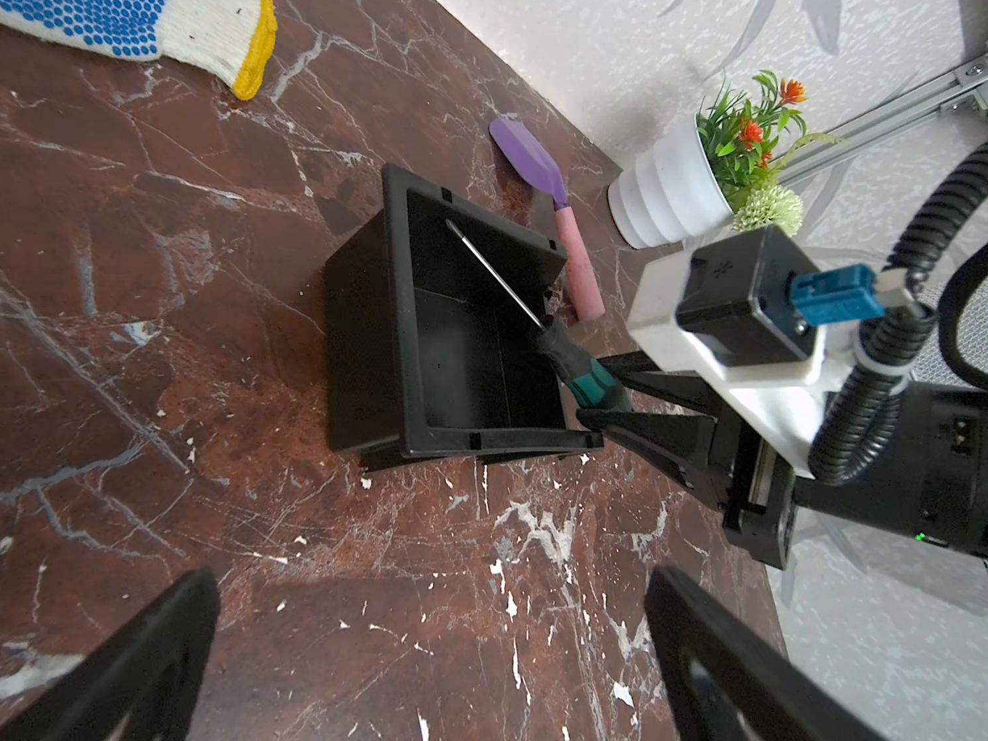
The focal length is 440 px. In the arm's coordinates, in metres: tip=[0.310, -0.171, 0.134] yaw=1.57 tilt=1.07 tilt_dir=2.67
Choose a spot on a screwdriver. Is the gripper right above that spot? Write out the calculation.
Screwdriver: pixel (598, 391)
Going straight down, the gripper lands at: (229, 584)
Offset right in the image: about 0.154 m
Offset up in the image: about 0.087 m
Image right, in the arm's axes = (cos(yaw), sin(yaw)) = (cos(1.57), sin(1.57)) = (0.001, 1.000)
Image up, in the arm's axes = (-sin(yaw), cos(yaw)) = (-1.000, 0.001)
Move = offset right * image right + offset up * image up = 0.154 * (0.001, 1.000) + 0.087 * (-1.000, 0.001) = (-0.087, 0.154) m
Target = tip + move = (0.310, -0.171) + (-0.087, 0.154) = (0.223, -0.017) m
Distance to move = sqrt((-0.087)^2 + 0.154^2) = 0.177 m
Lined up (within 0.02 m)? 0.177 >= 0.02, so no
